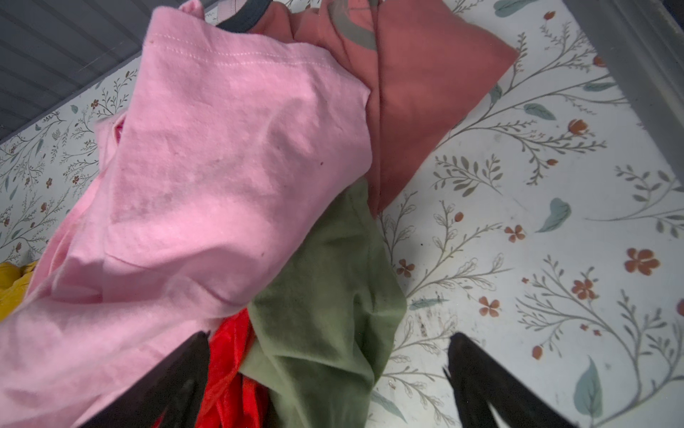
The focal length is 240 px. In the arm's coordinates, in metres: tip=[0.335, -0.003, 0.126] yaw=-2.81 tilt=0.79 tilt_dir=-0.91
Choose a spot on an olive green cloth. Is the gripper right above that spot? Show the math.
Olive green cloth: at (326, 314)
Spot straight below the gripper: (352, 324)
Error right in the picture ≈ -0.015 m
Error up in the picture ≈ 0.005 m
Picture right, in the arm's axes = (cos(yaw), sin(yaw)) = (cos(-2.81), sin(-2.81)) = (-0.946, -0.326)
Picture up, in the arm's axes = (-sin(yaw), cos(yaw)) = (0.326, -0.946)
Move = error right × picture right + error up × picture up = -0.015 × (-0.946, -0.326) + 0.005 × (0.326, -0.946) = (0.016, 0.000) m
Target = tip + move = (0.335, -0.003) + (0.016, 0.000) = (0.351, -0.003) m
Distance to move = √(0.016² + 0.000²) = 0.016 m
Lined up (within 0.02 m)? 0.016 < 0.02, so yes
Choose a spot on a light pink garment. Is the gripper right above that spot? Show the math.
Light pink garment: at (243, 140)
Spot straight below the gripper: (352, 324)
Error right in the picture ≈ -0.055 m
Error up in the picture ≈ 0.099 m
Picture right, in the arm's axes = (cos(yaw), sin(yaw)) = (cos(-2.81), sin(-2.81)) = (-0.946, -0.326)
Picture up, in the arm's axes = (-sin(yaw), cos(yaw)) = (0.326, -0.946)
Move = error right × picture right + error up × picture up = -0.055 × (-0.946, -0.326) + 0.099 × (0.326, -0.946) = (0.084, -0.076) m
Target = tip + move = (0.335, -0.003) + (0.084, -0.076) = (0.419, -0.079) m
Distance to move = √(0.084² + (-0.076)²) = 0.113 m
Lined up (within 0.02 m)? 0.113 ≥ 0.02, so no
